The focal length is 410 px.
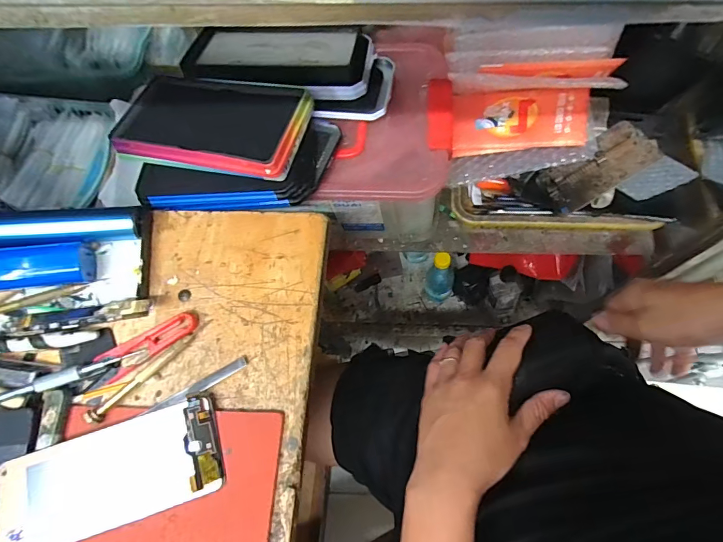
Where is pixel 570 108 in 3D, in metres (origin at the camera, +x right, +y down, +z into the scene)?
(0.234, -0.182, 0.438)

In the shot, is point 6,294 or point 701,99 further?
point 701,99

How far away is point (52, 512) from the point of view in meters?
0.336

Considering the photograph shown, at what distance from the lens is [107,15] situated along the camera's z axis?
0.705ft

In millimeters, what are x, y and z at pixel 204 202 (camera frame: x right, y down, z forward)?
(-149, -66, 414)

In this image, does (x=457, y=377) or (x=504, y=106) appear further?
(x=504, y=106)

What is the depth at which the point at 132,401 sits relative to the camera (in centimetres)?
35.4

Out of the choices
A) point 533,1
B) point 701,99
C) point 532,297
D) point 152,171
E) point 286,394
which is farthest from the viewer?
point 532,297

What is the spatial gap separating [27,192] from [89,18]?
0.433m

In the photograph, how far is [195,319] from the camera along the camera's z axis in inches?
14.46

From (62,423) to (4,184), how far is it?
0.355 metres

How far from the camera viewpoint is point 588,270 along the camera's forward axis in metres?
0.753

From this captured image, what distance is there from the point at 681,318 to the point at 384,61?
1.302 ft

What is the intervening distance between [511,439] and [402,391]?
176mm

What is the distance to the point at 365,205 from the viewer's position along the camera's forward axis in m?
0.466

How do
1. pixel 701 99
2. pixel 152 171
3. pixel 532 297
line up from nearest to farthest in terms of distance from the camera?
pixel 152 171
pixel 701 99
pixel 532 297

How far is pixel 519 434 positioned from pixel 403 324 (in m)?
0.603

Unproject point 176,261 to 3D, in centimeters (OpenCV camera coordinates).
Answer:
(-16.6, -0.8, 39.3)

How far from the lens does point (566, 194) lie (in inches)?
17.51

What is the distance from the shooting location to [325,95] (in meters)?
0.431

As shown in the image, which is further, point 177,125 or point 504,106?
point 504,106

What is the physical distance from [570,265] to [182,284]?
0.600m

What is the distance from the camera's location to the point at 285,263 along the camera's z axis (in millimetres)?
378
